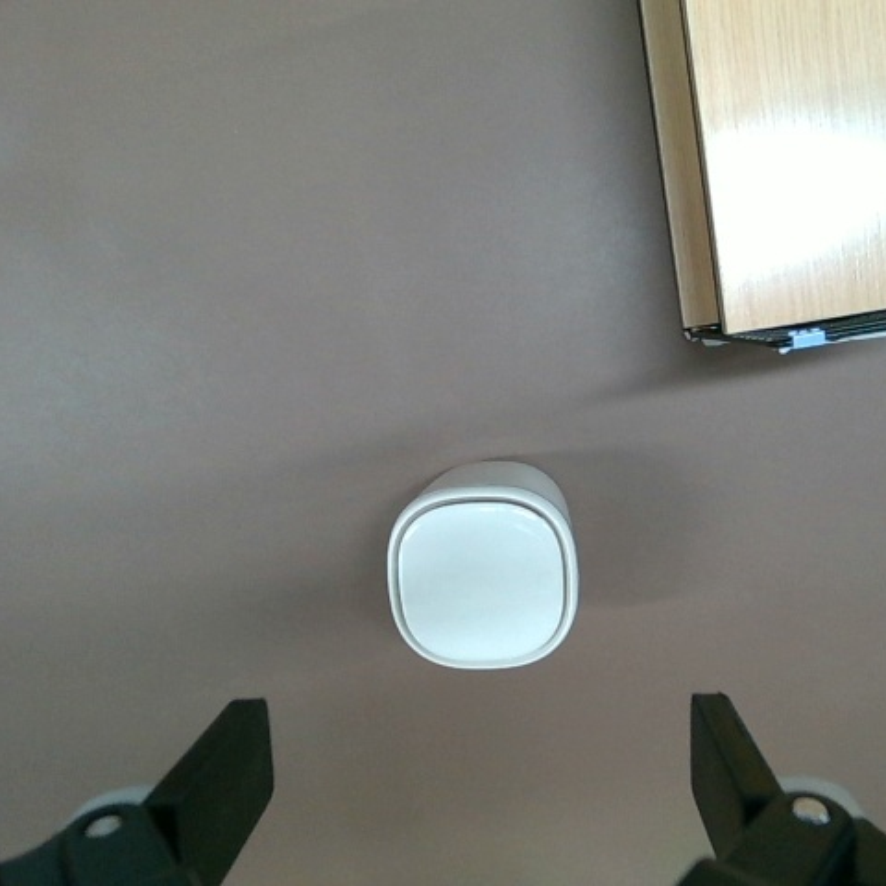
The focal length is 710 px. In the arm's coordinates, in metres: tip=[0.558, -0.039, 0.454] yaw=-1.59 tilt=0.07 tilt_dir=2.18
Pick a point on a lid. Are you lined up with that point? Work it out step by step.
Lid: at (480, 567)
Going straight down, the gripper lands at: (553, 415)
Error right in the picture: about -0.047 m
Error up in the picture: about -0.088 m
Picture right, in the arm's axes = (cos(yaw), sin(yaw)) = (cos(-1.59), sin(-1.59)) = (-0.019, -1.000)
Picture up, in the arm's axes = (-sin(yaw), cos(yaw)) = (1.000, -0.019)
Move = error right * picture right + error up * picture up = -0.047 * (-0.019, -1.000) + (-0.088) * (1.000, -0.019) = (-0.087, 0.049) m
Target = tip + move = (0.558, -0.039) + (-0.087, 0.049) = (0.471, 0.010) m
Length of the move = sqrt((-0.087)^2 + 0.049^2) = 0.100 m
Lined up (within 0.02 m)? 0.100 >= 0.02, so no
